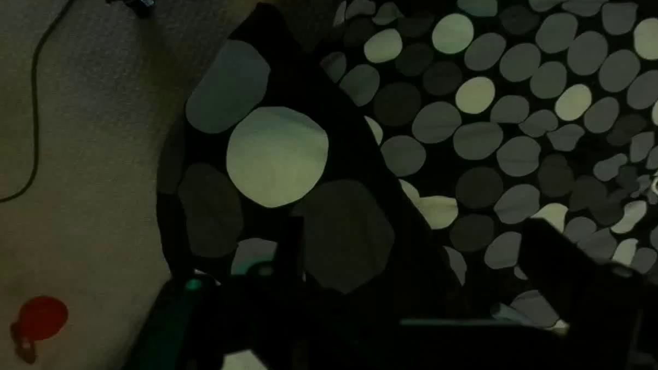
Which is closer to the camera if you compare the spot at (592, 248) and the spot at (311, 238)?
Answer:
the spot at (311, 238)
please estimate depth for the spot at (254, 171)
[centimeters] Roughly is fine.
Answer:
43cm
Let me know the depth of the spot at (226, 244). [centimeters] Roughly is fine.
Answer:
47cm
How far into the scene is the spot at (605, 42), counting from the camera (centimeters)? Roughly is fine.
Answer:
43cm
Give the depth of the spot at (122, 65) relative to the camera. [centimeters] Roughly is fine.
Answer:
95cm
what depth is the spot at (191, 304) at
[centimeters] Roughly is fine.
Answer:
10cm
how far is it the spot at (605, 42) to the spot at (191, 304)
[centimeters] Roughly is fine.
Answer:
51cm
